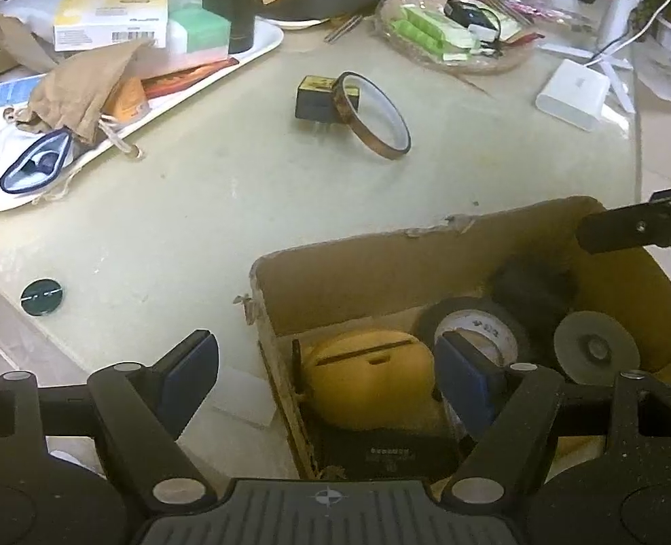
Input: What distance is the grey disc at (595, 350) from the camera at in centimeters?
Output: 26.2 cm
Input: Tell me if the small black-and-yellow box at (314, 102) is farther away than the point at (570, 359).
Output: yes
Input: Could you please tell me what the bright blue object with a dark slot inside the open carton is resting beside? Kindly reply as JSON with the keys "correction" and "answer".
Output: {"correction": "The object with a dark slot is yellow, not bright blue.", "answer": "It is beside a dark roll with a pale centre."}
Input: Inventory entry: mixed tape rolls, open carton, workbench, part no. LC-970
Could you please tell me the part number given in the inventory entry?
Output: LC-970
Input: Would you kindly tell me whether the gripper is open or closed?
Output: The gripper is open, with its fingers apart.
Input: Tell me the distance from the camera to the small dark cap at (41, 297). (in centimeters)
Output: 29.4 cm
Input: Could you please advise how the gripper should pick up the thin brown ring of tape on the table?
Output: Please grip it gently by its rim, taking care not to knock the small box it is leaning on.
